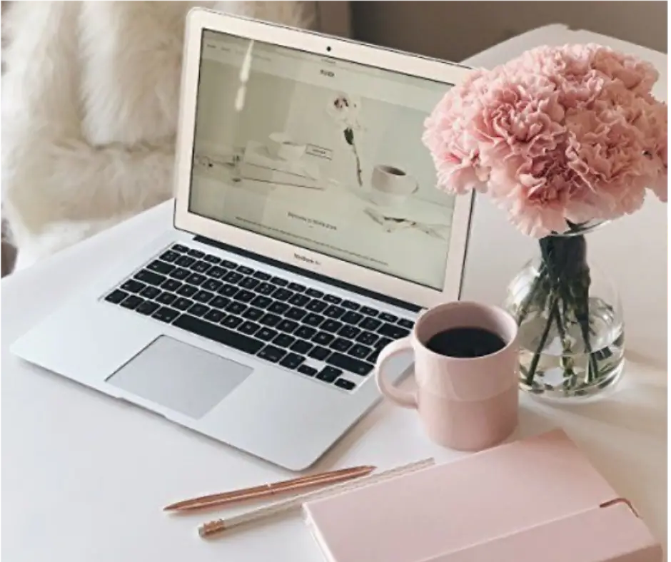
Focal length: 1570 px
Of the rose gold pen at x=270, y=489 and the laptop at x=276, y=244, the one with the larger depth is the laptop.
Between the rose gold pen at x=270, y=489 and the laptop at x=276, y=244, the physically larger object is the laptop.
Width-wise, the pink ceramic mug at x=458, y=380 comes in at 9.6 centimetres.
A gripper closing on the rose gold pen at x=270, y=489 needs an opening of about 0.9 centimetres.
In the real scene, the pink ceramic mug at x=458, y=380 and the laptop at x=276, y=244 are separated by 27.8 centimetres, point to point.
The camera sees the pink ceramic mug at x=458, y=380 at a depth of 109.1 centimetres.
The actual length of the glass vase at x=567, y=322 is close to 12.3 centimetres.
